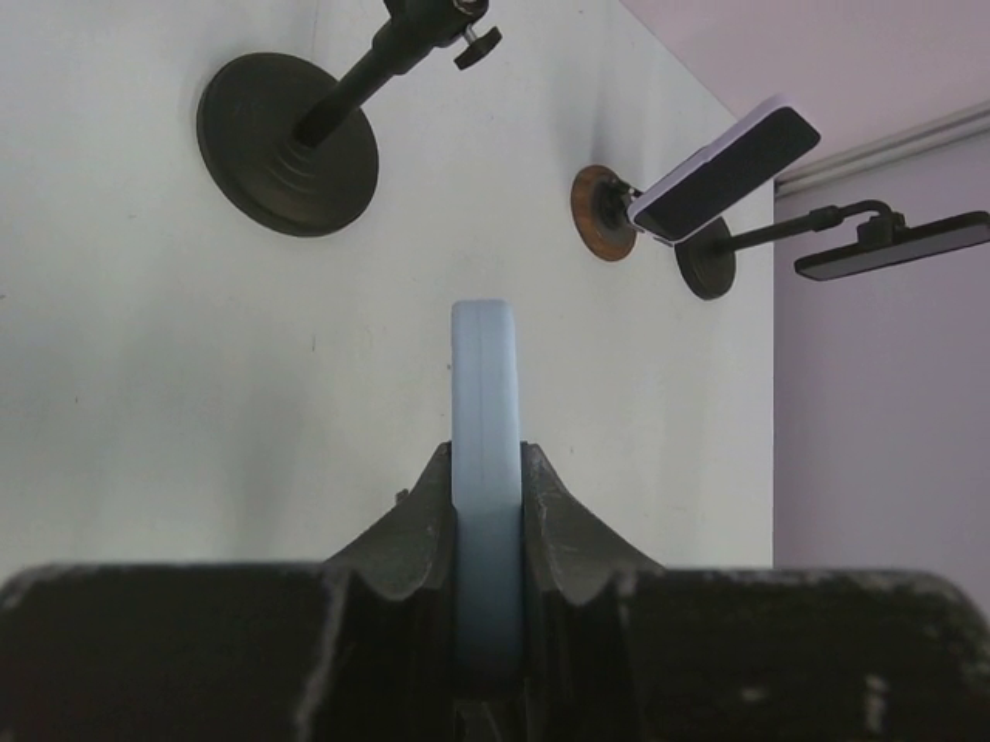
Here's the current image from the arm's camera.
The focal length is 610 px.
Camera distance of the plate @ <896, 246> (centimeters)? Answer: The plate @ <896, 246> sits about 51.3 cm away.
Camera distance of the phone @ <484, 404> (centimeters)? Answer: The phone @ <484, 404> sits about 11.1 cm away.
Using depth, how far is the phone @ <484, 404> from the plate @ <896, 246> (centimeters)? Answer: 54.0 cm or so.
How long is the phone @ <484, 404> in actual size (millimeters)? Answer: It's about 70 mm long.
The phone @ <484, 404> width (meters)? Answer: roughly 0.012 m
